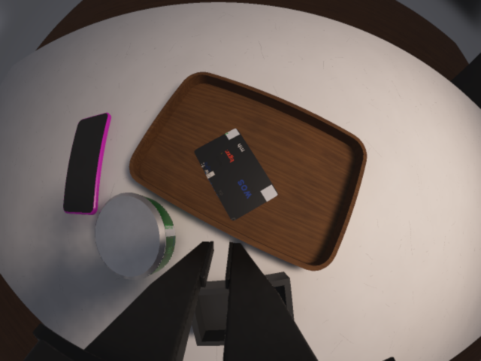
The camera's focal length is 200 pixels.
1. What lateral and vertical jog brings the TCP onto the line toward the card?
The sideways and vertical offset from the gripper's axis to the card is 0.005 metres to the right and 0.022 metres up.
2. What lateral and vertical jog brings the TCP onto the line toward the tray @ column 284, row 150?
The sideways and vertical offset from the gripper's axis to the tray @ column 284, row 150 is 0.057 metres to the right and 0.046 metres up.
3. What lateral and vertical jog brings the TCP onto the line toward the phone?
The sideways and vertical offset from the gripper's axis to the phone is 0.192 metres to the left and 0.034 metres up.
